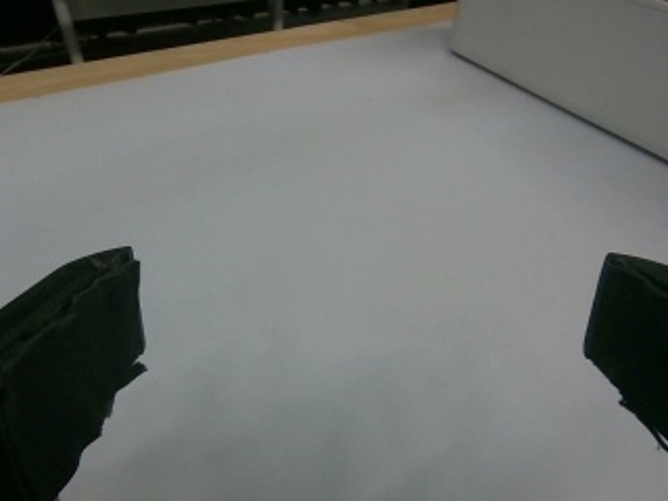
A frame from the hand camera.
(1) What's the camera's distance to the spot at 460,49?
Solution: 17.7 inches
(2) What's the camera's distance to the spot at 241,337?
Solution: 8.0 inches
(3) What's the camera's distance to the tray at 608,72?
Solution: 13.6 inches
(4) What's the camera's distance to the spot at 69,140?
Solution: 11.8 inches
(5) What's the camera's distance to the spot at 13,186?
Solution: 10.3 inches
